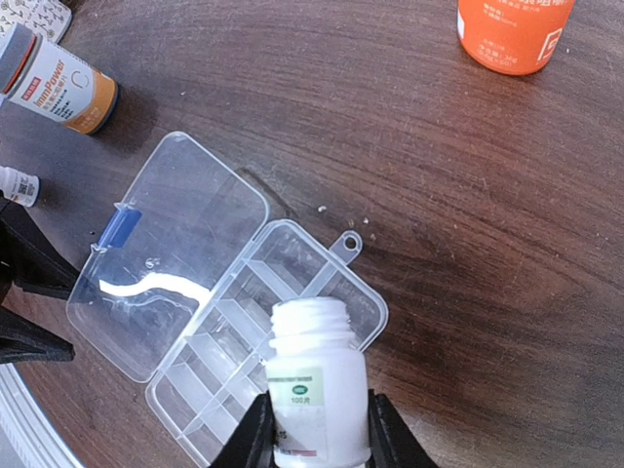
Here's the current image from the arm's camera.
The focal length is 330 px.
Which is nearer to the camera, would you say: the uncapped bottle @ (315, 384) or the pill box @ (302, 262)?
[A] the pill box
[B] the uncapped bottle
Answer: [B] the uncapped bottle
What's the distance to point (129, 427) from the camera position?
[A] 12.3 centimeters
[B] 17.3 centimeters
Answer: [B] 17.3 centimeters
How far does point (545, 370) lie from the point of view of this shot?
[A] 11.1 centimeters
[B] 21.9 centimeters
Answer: [A] 11.1 centimeters
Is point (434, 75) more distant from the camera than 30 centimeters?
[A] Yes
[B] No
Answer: [B] No
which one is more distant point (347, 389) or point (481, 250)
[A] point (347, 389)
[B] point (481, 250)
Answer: [B] point (481, 250)
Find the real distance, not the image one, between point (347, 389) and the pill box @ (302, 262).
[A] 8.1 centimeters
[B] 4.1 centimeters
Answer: [A] 8.1 centimeters
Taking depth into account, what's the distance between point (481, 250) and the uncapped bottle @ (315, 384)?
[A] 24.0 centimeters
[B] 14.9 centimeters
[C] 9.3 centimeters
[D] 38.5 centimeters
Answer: [C] 9.3 centimeters
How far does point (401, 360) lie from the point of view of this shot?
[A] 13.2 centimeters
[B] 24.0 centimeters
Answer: [A] 13.2 centimeters
